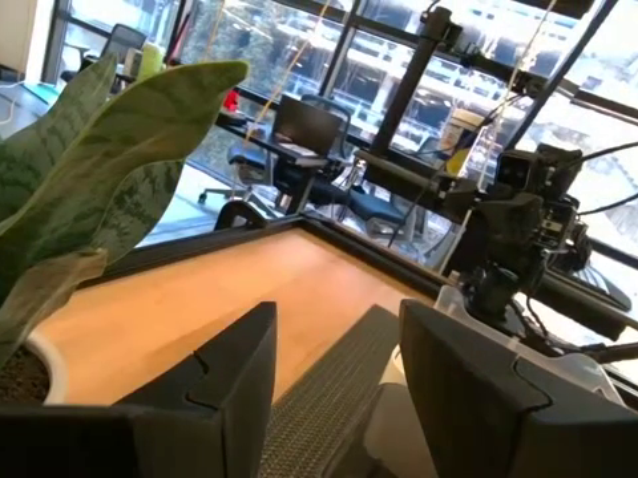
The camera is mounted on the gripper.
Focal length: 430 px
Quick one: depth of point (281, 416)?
Its depth is about 34.4 cm.
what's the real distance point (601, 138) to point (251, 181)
244.4 cm
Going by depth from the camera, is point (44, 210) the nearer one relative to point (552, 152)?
yes
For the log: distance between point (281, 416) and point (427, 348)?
roughly 29.2 cm
